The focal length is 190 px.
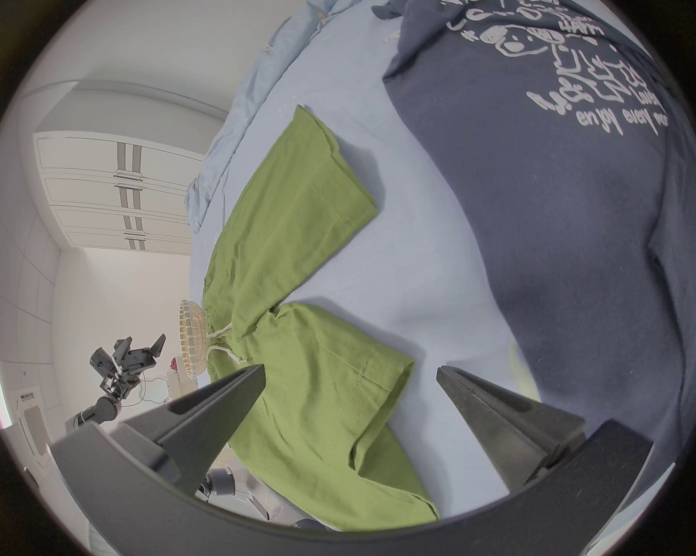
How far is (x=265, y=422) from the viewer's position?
22.0cm

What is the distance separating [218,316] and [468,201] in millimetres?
423

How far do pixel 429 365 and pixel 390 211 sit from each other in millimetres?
99

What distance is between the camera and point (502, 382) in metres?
0.070

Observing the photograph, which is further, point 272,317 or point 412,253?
point 272,317

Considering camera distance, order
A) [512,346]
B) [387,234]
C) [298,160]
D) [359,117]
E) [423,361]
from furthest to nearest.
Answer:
[298,160], [359,117], [387,234], [423,361], [512,346]

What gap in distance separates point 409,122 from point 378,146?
1.20 inches

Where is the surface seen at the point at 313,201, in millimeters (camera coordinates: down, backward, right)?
(-56, -130, -25)

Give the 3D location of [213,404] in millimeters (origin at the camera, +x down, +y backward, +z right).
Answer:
(42, -47, -45)

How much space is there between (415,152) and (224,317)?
375mm

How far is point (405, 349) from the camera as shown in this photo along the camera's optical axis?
107 mm

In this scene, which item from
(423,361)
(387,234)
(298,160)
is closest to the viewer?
(423,361)

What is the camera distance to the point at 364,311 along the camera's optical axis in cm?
12.8

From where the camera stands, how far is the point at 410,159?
0.366ft

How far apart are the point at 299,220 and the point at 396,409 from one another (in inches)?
6.01

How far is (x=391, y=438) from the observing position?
0.102m

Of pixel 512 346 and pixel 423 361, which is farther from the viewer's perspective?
pixel 423 361

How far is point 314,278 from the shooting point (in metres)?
0.164

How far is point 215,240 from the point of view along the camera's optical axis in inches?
18.52

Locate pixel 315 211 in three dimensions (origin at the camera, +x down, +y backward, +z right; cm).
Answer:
(-4.9, -13.2, -2.4)

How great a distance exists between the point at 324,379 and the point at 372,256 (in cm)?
10.4

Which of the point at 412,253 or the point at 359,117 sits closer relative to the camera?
the point at 412,253

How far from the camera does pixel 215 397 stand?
0.051 m
